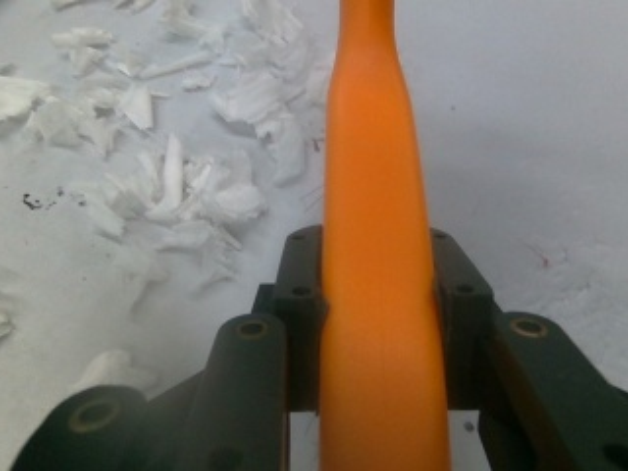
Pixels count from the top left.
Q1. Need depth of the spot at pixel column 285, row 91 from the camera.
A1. 19.9 centimetres

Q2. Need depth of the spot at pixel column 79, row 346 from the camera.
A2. 15.9 centimetres

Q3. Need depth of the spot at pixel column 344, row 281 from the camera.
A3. 8.1 centimetres

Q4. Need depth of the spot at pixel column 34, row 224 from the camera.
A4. 18.7 centimetres

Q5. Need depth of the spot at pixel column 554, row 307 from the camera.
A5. 14.5 centimetres

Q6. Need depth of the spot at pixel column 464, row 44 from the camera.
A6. 20.7 centimetres

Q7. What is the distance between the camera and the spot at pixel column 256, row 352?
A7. 6.5 centimetres

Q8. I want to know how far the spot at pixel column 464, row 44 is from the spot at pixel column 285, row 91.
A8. 9.2 centimetres

